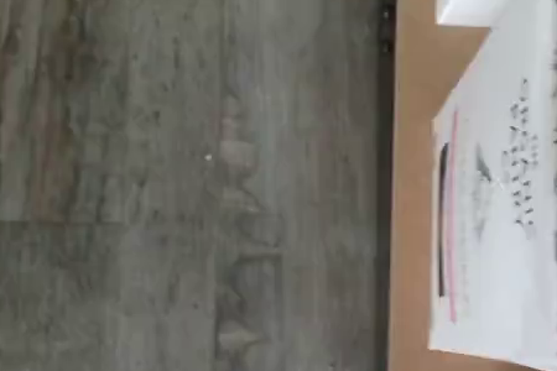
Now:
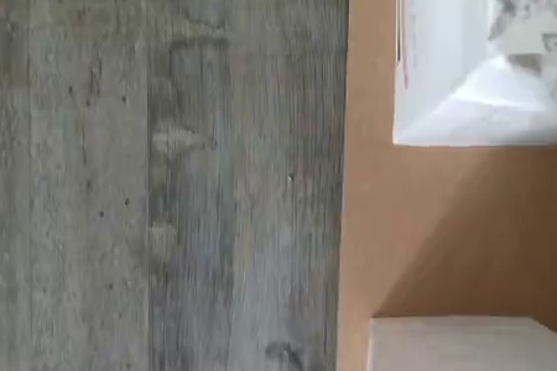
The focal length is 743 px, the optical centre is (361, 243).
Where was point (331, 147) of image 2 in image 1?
[365, 342]
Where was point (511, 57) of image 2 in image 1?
out of view
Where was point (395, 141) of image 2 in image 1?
[430, 347]
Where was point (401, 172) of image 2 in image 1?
out of view
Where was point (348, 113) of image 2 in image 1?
[392, 325]
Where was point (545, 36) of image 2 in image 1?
out of view
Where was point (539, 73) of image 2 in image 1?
out of view
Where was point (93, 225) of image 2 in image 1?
out of view
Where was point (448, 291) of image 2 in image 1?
out of view
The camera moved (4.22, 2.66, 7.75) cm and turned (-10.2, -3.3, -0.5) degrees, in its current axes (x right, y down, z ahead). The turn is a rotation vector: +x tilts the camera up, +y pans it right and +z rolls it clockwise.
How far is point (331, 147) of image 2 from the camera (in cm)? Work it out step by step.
In image 1: (365, 342)
Lens distortion: small
Corrected for the turn = (365, 342) rotated by (10.2, 3.3, 0.5) degrees = (407, 209)
Disparity in x = 407 − 331 = 76 px
Pixels from centre = 407 − 361 = 46 px
Depth = (focal length × move right − pixels from centre × move ahead) ÷ disparity = (743 × 4.22 − 46 × 7.75) ÷ 76 = (3135.46 − 356.5) ÷ 76 = 2778.96 ÷ 76 = 36.6 cm
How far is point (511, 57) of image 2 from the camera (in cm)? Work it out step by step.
In image 1: out of view, so can't triangulate
Depth ≈ 11.5 cm
